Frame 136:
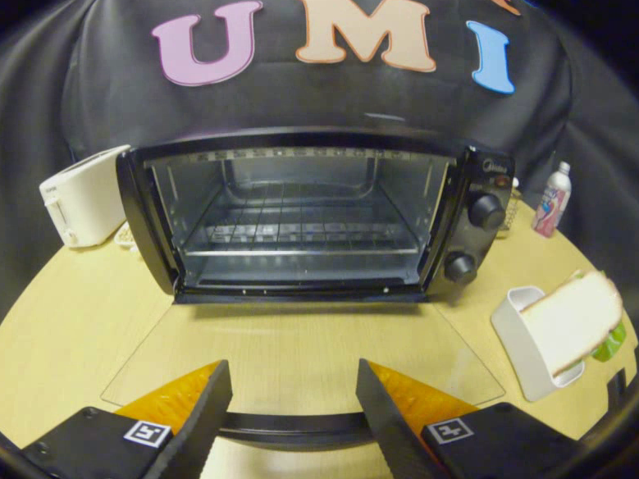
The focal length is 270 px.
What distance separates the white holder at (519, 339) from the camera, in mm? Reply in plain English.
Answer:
In camera coordinates, the white holder at (519, 339) has a depth of 176 mm.
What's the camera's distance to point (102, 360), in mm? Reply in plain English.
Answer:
The range from the camera to point (102, 360) is 165 mm.
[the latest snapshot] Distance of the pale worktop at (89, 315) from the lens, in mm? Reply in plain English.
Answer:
The pale worktop at (89, 315) has a depth from the camera of 207 mm.
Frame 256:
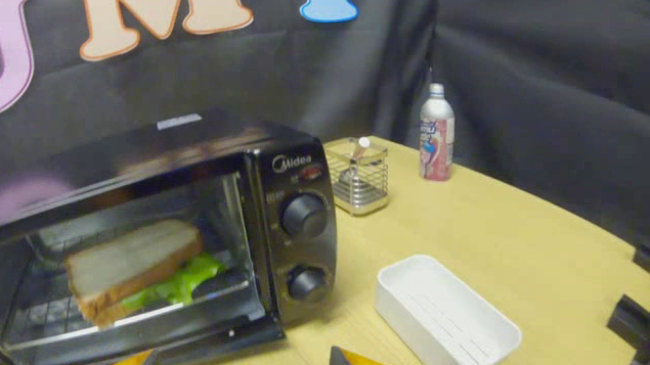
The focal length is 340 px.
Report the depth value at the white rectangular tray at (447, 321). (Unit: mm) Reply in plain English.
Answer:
Measured from the camera, the white rectangular tray at (447, 321) is 249 mm away.
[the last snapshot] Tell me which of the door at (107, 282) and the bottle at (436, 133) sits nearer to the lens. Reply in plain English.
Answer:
For the door at (107, 282) versus the bottle at (436, 133), closer to the camera is the door.
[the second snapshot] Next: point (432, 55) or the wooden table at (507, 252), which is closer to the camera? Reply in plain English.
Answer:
Point (432, 55) and the wooden table at (507, 252) differ in depth, and the closer of them is the wooden table at (507, 252).
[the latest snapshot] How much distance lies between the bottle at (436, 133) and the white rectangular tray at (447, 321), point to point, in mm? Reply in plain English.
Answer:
The actual distance between the bottle at (436, 133) and the white rectangular tray at (447, 321) is close to 358 mm.
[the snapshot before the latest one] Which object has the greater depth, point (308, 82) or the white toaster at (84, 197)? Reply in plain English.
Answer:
For point (308, 82) versus the white toaster at (84, 197), the deeper object is point (308, 82).
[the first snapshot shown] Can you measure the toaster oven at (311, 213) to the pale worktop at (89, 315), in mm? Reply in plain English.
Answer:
As the crow flies, the toaster oven at (311, 213) to the pale worktop at (89, 315) is 305 mm.
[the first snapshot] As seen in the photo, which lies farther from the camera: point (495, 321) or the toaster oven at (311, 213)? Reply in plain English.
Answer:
Of the pair point (495, 321) and the toaster oven at (311, 213), the one farther out is the toaster oven at (311, 213).
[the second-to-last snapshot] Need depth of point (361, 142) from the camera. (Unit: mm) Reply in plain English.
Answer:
The range from the camera to point (361, 142) is 158 mm.
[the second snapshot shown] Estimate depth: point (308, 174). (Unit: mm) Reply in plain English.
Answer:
The depth of point (308, 174) is 194 mm.
